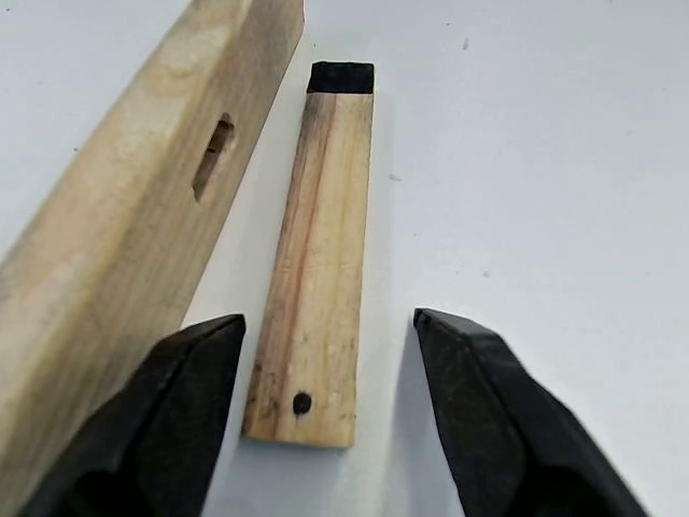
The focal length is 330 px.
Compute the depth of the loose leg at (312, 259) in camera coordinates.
Approx. 104 millimetres
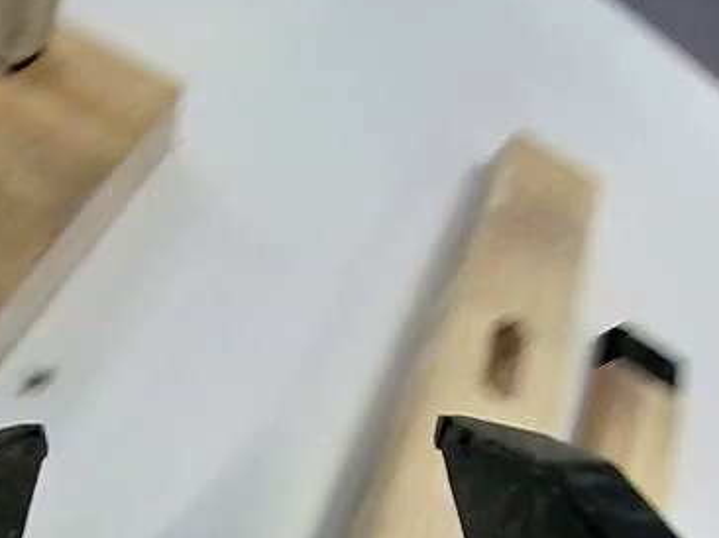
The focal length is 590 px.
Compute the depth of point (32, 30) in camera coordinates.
Approx. 192 millimetres
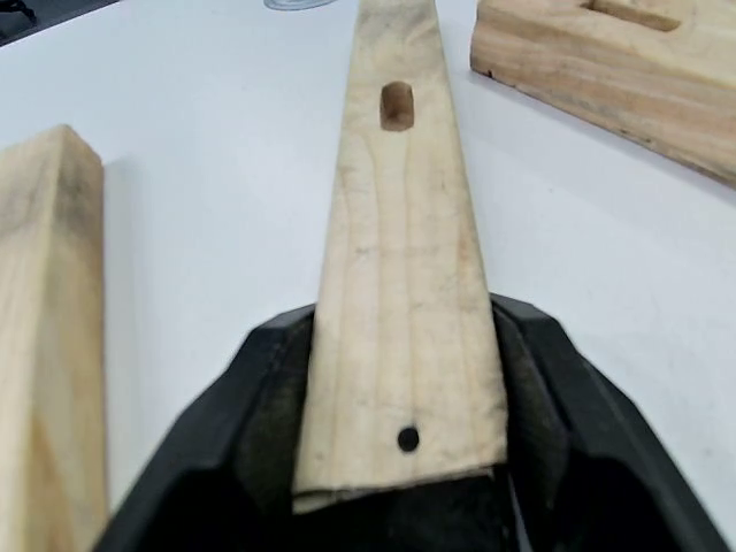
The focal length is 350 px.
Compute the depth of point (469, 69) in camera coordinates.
Approx. 193 millimetres
